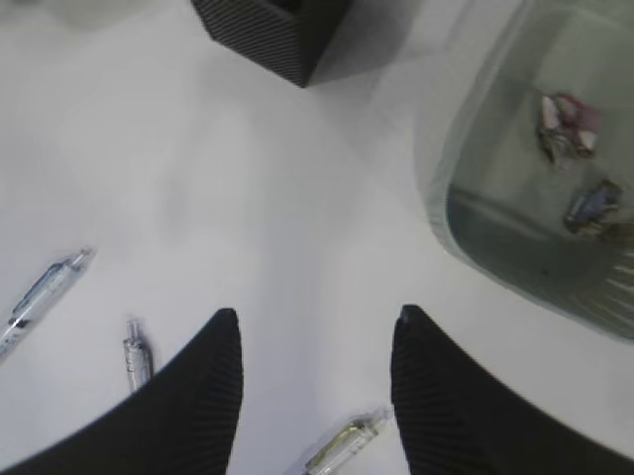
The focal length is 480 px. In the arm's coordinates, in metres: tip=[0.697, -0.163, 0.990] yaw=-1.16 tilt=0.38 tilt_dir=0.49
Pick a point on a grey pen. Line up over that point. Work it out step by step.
Grey pen: at (140, 368)
Going straight down, the gripper lands at: (318, 242)
Gap right in the image ≈ -0.112 m
Gap up in the image ≈ -0.078 m
Image right, in the arm's axes = (cos(yaw), sin(yaw)) = (cos(-1.16), sin(-1.16)) = (0.399, -0.917)
Image up, in the arm's axes = (-sin(yaw), cos(yaw)) = (0.917, 0.399)
Move = gap right × image right + gap up × image up = -0.112 × (0.399, -0.917) + (-0.078) × (0.917, 0.399) = (-0.116, 0.072) m
Goal = tip + move = (0.697, -0.163) + (-0.116, 0.072) = (0.581, -0.091) m
Length of the move = √((-0.116)² + 0.072²) = 0.137 m
Lined up before the move (within 0.02 m)? 0.137 ≥ 0.02, so no
